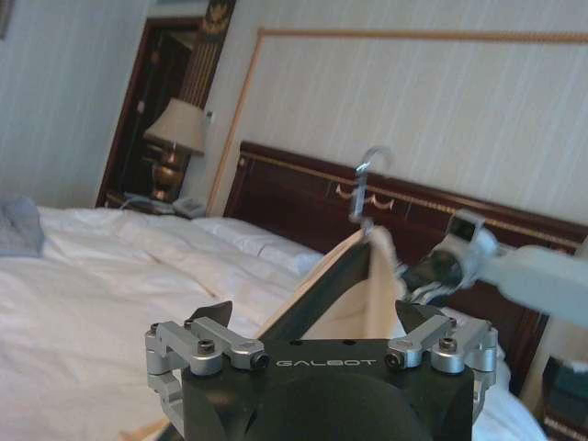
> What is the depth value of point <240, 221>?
227.5 centimeters
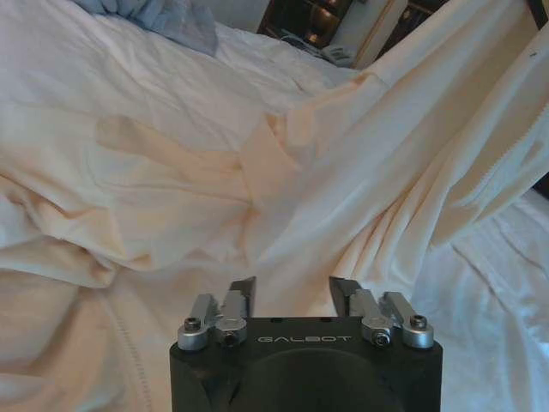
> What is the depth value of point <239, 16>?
329.8 centimeters
